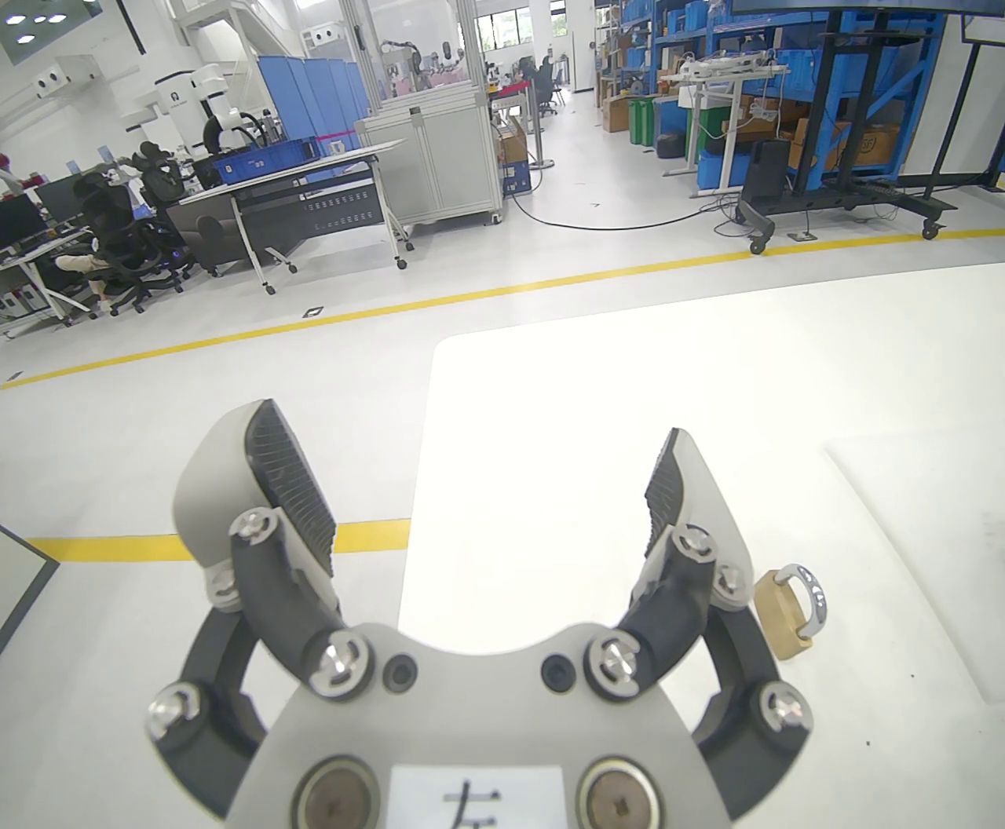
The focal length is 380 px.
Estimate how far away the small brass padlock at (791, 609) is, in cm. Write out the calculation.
Real size ≈ 4.5 cm
Edges: (779, 570), (805, 649)
Size in the image = √((805 − 779)² + (649 − 570)²) = 83 px
Depth = focal length × real size ÷ size in the image = 380 × 4.5 ÷ 83 = 20.6 cm
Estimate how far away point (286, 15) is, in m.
5.065
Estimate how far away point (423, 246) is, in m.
3.111
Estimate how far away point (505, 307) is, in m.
2.137
